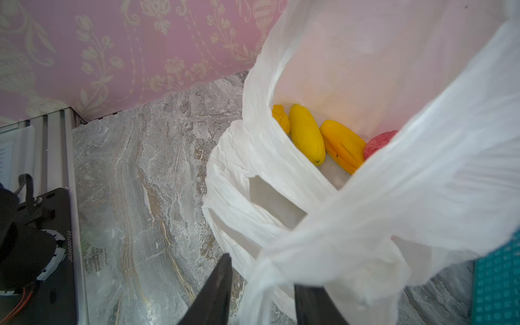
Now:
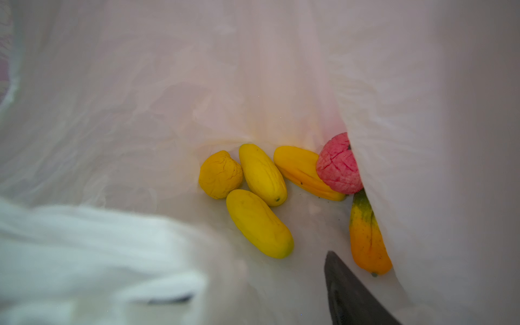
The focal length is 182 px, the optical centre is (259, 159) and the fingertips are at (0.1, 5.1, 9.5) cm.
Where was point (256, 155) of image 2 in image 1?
[309, 119]
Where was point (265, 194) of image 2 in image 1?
[309, 153]
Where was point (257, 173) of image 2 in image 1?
[308, 134]
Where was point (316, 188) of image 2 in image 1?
[349, 164]
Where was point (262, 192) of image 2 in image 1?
[307, 151]
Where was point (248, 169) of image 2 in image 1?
[299, 128]
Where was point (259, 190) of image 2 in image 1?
[305, 148]
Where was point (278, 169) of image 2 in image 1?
[322, 137]
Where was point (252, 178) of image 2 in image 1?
[302, 136]
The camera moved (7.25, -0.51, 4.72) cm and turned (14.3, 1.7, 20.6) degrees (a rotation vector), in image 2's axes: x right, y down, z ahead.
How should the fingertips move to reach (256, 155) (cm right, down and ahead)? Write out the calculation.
In image 1: (309, 119)
Lens distortion: small
Corrected for the turn = (309, 119) rotated by (-14.3, -1.7, -20.6) degrees = (293, 151)
Parallax in x = 293 - 256 = 37 px
Pixels from centre = 293 - 259 = 34 px
Depth = (focal length * move right - pixels from centre * move ahead) / parallax = (182 * 7.25 - 34 * 4.72) / 37 = (1319.5 - 160.48) / 37 = 1159.02 / 37 = 31.3 cm
Right of the camera = (x - centre x) * depth / focal length = (256 - 259) * 31.3 / 182 = -0.5 cm
Down from the camera = (y - centre y) * depth / focal length = (155 - 159) * 31.3 / 182 = -0.7 cm
From the fingertips = (right, down, depth) - fingertips = (-0.5, -0.7, 31.3) - (0.1, 5.1, 9.5) = (-0.6, -5.8, 21.8) cm
Between the fingers? no
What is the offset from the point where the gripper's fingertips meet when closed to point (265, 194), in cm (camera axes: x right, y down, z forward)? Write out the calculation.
In image 1: (309, 153)
Lens distortion: small
Corrected for the turn = (309, 153) rotated by (-14.3, -1.7, -20.6) degrees = (307, 181)
Parallax in x = 307 - 265 = 42 px
Pixels from centre = 307 - 259 = 48 px
Depth = (focal length * move right - pixels from centre * move ahead) / parallax = (182 * 7.25 - 48 * 4.72) / 42 = (1319.5 - 226.56) / 42 = 1092.94 / 42 = 26.0 cm
Right of the camera: about 0.7 cm
Down from the camera: about 4.7 cm
From the fingertips = (right, down, depth) - fingertips = (0.7, 4.7, 26.0) - (0.1, 5.1, 9.5) = (0.6, -0.4, 16.5) cm
Between the fingers? no
